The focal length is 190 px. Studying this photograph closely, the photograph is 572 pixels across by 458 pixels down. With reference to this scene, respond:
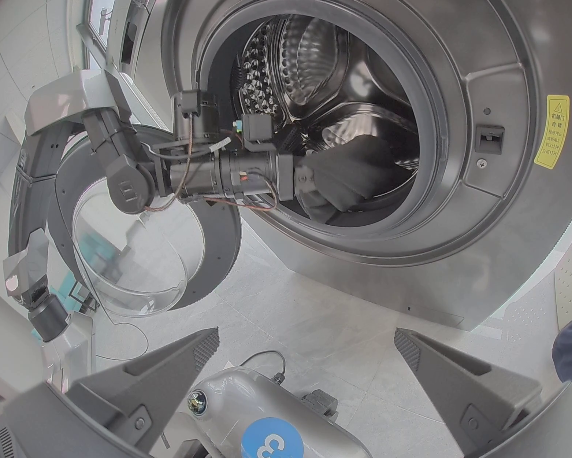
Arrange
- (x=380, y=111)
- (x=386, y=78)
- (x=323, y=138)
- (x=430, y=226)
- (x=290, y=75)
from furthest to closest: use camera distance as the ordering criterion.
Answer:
(x=323, y=138) → (x=290, y=75) → (x=380, y=111) → (x=386, y=78) → (x=430, y=226)

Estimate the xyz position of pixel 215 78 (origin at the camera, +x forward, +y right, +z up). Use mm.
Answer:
(198, -93, 190)

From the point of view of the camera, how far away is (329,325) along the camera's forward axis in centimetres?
50.2

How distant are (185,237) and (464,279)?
46.9 centimetres

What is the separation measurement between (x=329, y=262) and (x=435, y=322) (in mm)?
318

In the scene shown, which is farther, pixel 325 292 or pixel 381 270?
pixel 325 292

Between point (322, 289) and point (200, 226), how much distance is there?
41.7 cm

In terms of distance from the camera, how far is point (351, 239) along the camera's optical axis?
0.982 ft

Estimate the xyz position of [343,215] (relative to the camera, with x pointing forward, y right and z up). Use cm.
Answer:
(31.8, 9.9, 2.3)

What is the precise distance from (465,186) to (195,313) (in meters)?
1.00

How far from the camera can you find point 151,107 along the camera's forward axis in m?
0.30

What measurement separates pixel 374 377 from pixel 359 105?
64.1cm

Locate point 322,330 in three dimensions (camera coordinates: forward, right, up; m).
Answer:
(0.503, 0.102, -0.295)

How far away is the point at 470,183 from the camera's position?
0.378ft

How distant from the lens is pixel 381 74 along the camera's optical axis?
27.9 cm

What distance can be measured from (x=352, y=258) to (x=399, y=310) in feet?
0.81

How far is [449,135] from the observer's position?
104mm

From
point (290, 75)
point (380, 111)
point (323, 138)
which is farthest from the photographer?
point (323, 138)

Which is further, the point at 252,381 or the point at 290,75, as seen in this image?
the point at 290,75

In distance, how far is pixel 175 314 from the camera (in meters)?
0.88

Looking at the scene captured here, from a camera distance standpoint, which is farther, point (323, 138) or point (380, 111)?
point (323, 138)

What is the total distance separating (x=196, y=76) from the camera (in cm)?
19.3

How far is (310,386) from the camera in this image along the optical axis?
0.41m
